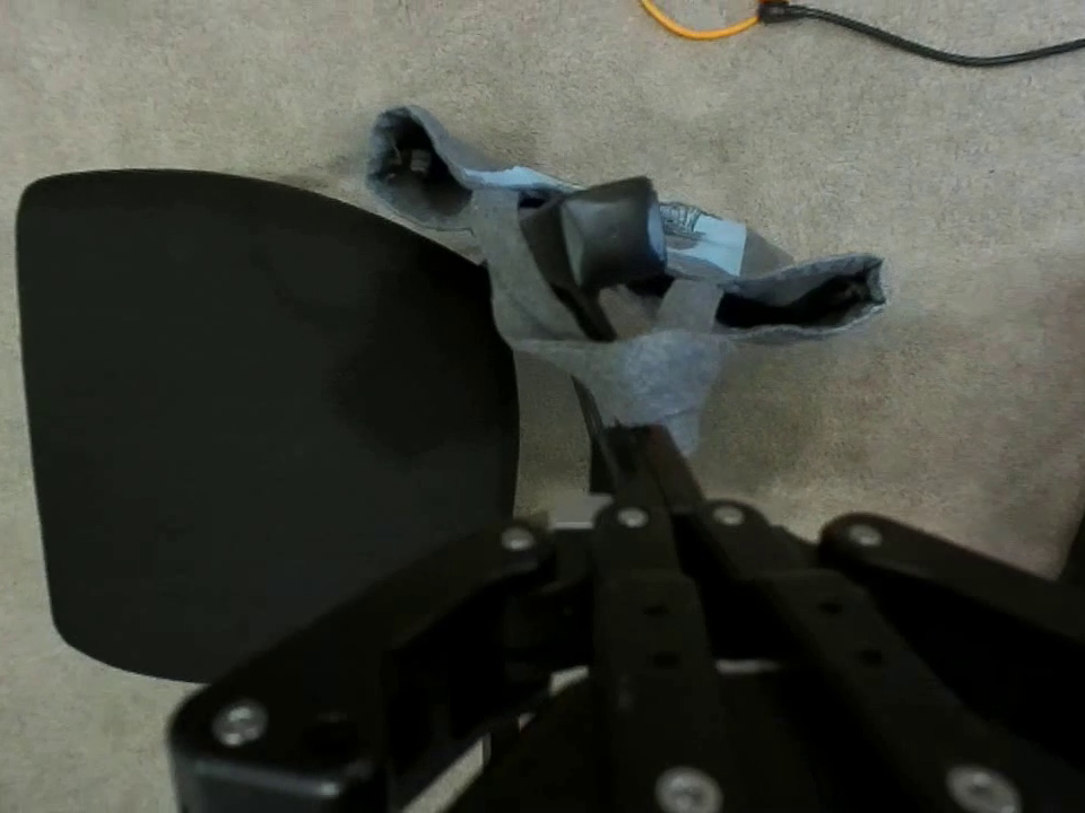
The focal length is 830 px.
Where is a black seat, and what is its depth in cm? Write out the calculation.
Position in the image: (259, 417)
Edges: (29, 436), (517, 398)
Apparent size = √((517 - 29)² + (436 - 398)²) = 489 px
Actual size ≈ 42.5 cm
Distance from the camera = focal length × actual size / apparent size = 830 × 42.5 / 489 = 72.1 cm
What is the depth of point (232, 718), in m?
0.09
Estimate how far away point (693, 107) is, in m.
1.01
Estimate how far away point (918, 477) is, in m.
1.07
